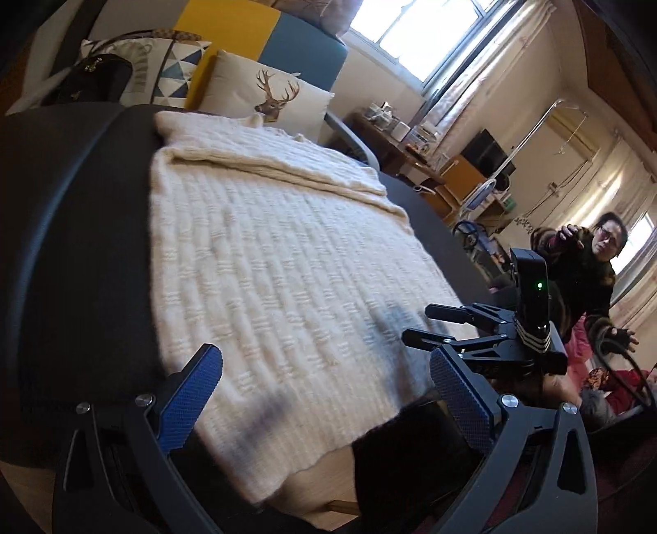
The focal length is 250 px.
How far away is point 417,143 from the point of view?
136.7 cm

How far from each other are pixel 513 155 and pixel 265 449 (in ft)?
7.057

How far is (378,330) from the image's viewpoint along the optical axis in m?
0.238

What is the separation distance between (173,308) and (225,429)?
83 millimetres

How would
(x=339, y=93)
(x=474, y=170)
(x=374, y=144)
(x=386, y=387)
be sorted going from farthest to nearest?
(x=474, y=170)
(x=374, y=144)
(x=339, y=93)
(x=386, y=387)

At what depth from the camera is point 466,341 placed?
194 mm

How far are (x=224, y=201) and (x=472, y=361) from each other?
272 millimetres

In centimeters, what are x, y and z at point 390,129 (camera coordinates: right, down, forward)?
(40.8, -88.7, 134.4)

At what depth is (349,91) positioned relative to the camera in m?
1.219

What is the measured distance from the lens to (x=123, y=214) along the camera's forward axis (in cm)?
17.8

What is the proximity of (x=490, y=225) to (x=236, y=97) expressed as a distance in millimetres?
2931

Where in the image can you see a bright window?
[428,28]

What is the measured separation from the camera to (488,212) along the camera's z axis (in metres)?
2.369

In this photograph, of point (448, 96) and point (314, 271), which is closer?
point (314, 271)

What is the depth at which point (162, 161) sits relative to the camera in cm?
21.2

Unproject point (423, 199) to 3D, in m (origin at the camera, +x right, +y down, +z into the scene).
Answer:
(0.331, -0.247, 0.781)

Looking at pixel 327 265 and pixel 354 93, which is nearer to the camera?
pixel 327 265

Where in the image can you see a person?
[584, 283]

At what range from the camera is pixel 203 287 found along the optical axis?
167 mm
